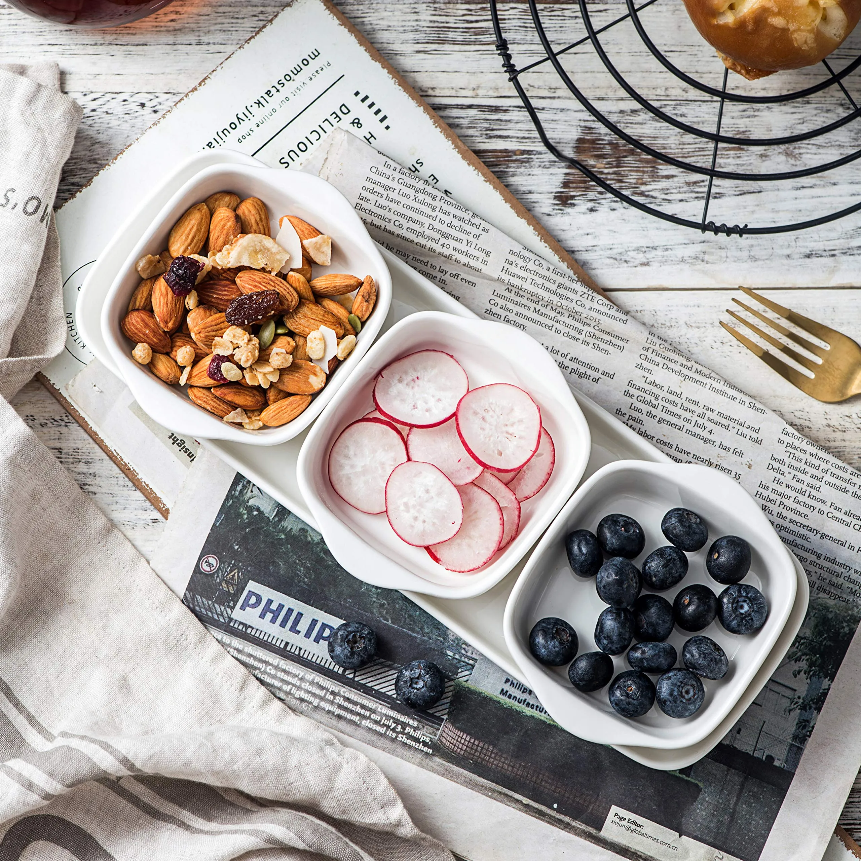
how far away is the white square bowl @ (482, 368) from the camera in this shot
458 mm
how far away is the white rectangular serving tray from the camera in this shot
457 mm
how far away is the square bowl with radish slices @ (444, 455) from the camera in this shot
452 mm
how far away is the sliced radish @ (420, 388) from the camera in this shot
451 mm
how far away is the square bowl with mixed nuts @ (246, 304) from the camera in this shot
444 mm
